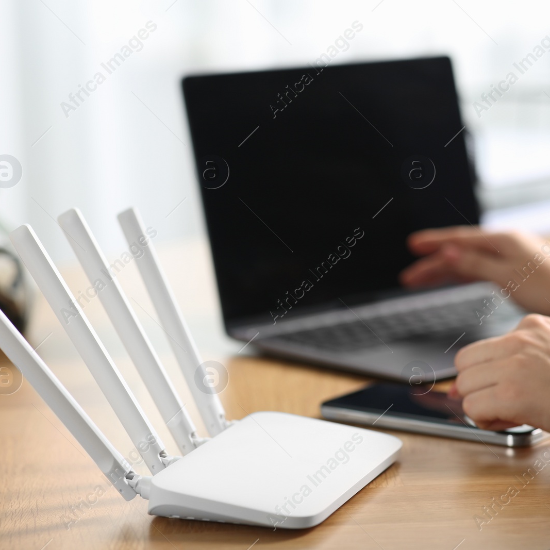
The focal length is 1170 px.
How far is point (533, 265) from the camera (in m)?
0.971
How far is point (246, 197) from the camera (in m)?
0.907
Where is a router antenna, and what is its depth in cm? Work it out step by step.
Position in the image: (90, 348)
Opposite edges: (18, 229), (162, 469)
Size in the image = √((162 − 18)² + (469 − 229)²) = 280 px
Physical size ≈ 15.8 cm
Depth = focal length × physical size / size in the image = 1170 × 15.8 / 280 = 66.0 cm
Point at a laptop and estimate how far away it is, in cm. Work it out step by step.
Position in the image: (338, 213)
Opposite edges: (271, 71), (420, 381)
Size in the image = √((420 − 271)² + (381 − 71)²) = 344 px
Physical size ≈ 27.6 cm
Depth = focal length × physical size / size in the image = 1170 × 27.6 / 344 = 93.9 cm
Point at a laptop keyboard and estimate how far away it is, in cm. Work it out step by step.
Position in the image: (398, 327)
Opposite edges: (275, 338), (517, 310)
Size in the image = √((517 − 275)² + (338 − 310)²) = 244 px
Physical size ≈ 19.2 cm
Depth = focal length × physical size / size in the image = 1170 × 19.2 / 244 = 92.1 cm
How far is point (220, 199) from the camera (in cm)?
89.8
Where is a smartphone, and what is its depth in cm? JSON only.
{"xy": [421, 415], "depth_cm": 73.3}
